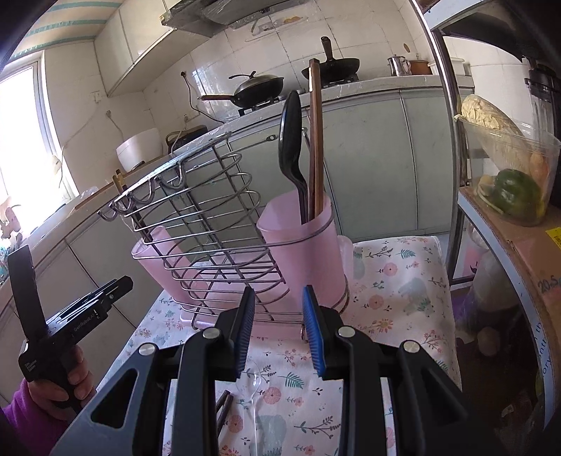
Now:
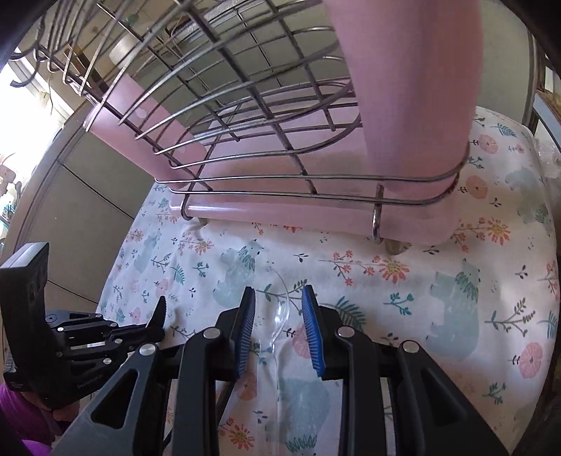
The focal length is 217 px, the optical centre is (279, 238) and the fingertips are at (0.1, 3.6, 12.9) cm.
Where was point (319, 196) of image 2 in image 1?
[276, 321]
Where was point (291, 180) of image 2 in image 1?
[261, 312]
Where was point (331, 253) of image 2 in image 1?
[283, 351]
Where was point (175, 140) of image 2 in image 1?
[191, 277]
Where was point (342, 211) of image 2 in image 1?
[289, 328]
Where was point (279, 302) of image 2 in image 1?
[255, 377]
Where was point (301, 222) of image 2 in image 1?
[267, 334]
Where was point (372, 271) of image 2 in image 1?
[306, 358]
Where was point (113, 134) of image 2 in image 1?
[150, 262]
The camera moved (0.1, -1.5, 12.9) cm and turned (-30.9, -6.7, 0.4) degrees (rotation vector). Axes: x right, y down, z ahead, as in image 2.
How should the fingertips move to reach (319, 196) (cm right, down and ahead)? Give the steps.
Same point in image 1: (276, 321)
Lens distortion: too large to triangulate
Estimated depth ≈ 12.2 cm
Right of the camera = (x - centre x) × depth / focal length = (319 - 279) × 12.2 / 217 = 2.2 cm
Down from the camera = (y - centre y) × depth / focal length = (196 - 238) × 12.2 / 217 = -2.4 cm
From the fingertips = (right, down, depth) - fingertips = (2.2, -2.4, 12.2) - (0.1, 3.6, 12.9) = (2.1, -6.0, -0.7) cm
Is that point where the fingertips would close? no
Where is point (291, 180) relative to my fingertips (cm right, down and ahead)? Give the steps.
Same point in image 1: (261, 312)
Lens distortion: too large to triangulate
Estimated depth ≈ 14.0 cm
Right of the camera ≈ 0.8 cm
Down from the camera ≈ -3.9 cm
From the fingertips = (right, down, depth) - fingertips = (0.8, -3.9, 14.0) - (0.1, 3.6, 12.9) = (0.7, -7.5, 1.1) cm
Is that point where the fingertips would close? no
